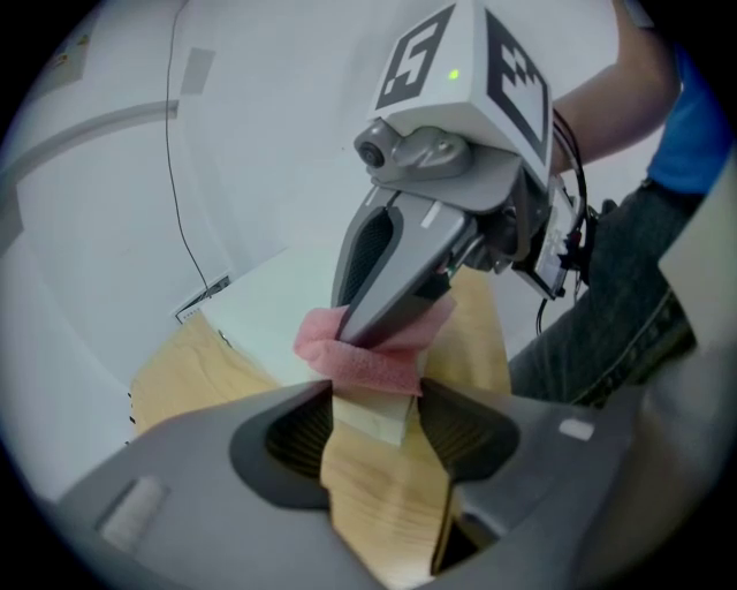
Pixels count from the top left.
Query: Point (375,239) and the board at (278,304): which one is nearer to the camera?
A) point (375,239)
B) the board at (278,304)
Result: A
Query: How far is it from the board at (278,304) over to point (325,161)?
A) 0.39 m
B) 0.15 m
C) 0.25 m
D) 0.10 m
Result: A
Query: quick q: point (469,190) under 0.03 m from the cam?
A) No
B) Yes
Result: A
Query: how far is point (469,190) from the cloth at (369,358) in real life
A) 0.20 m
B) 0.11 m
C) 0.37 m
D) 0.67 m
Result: B
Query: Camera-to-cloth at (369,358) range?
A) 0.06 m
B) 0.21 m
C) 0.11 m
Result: C
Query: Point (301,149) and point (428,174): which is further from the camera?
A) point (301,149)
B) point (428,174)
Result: A
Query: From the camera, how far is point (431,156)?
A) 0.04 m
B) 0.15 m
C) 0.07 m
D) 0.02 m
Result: C
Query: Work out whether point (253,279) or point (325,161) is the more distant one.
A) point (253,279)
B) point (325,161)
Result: B
